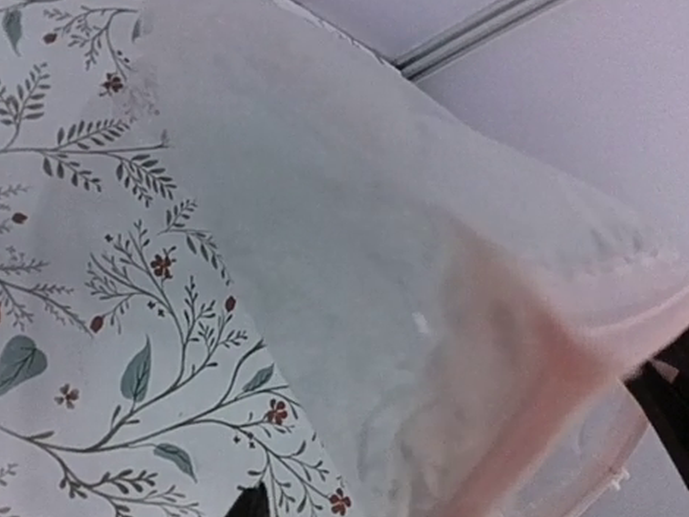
What depth would a depth sensor at the camera report for the spot at pixel x=412, y=75? Tell me briefly.
Relative to the camera, the spot at pixel x=412, y=75 sits at a depth of 64.8 cm.
What depth would a depth sensor at the camera report for the spot at pixel x=62, y=328? Tell me briefly.
Relative to the camera, the spot at pixel x=62, y=328 sits at a depth of 19.8 cm.
What depth would a depth sensor at the camera report for the spot at pixel x=311, y=500? Tell me briefly.
Relative to the camera, the spot at pixel x=311, y=500 sits at a depth of 27.4 cm.
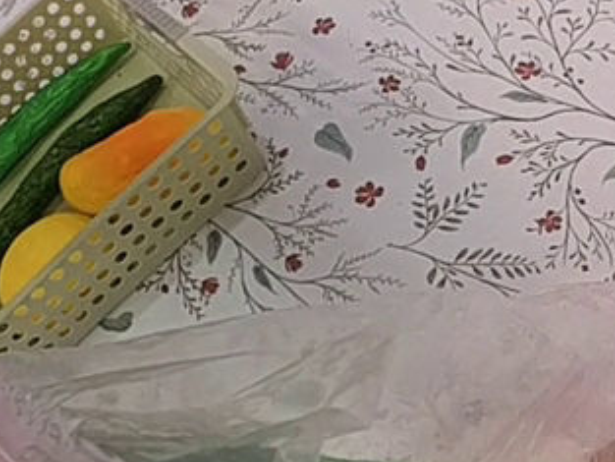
What depth would a depth sensor at the camera report for the spot at pixel x=478, y=258? Tell me briefly.
Relative to the camera, the spot at pixel x=478, y=258 sits at a depth of 36.4 cm.
What depth would a depth sensor at the camera report for the spot at pixel x=572, y=234? Tell me briefly.
Relative to the camera, the spot at pixel x=572, y=234 sits at a depth of 35.5 cm.
What depth would a depth sensor at the camera report for the spot at pixel x=303, y=164? Tell me briefly.
Relative to the camera, the spot at pixel x=303, y=164 sits at a depth of 42.0 cm.
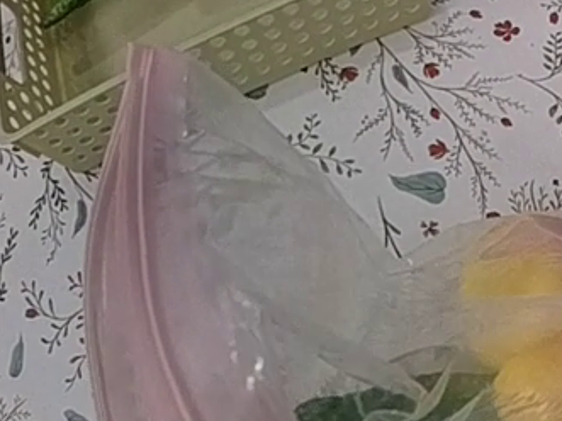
What depth would a depth sensor at the camera report for the spot at pixel x=39, y=228? Tell me briefly.
Relative to the camera, the spot at pixel x=39, y=228 sits at a depth of 39.1 cm.
What depth would a depth sensor at the camera report for the spot at pixel x=55, y=357? Tell me briefly.
Relative to the camera, the spot at pixel x=55, y=357 sits at a depth of 35.8 cm.
What depth would a depth sensor at the camera report for the spot at pixel x=72, y=353? Tell me briefly.
Relative to the camera, the spot at pixel x=72, y=353 sits at a depth of 35.5 cm.
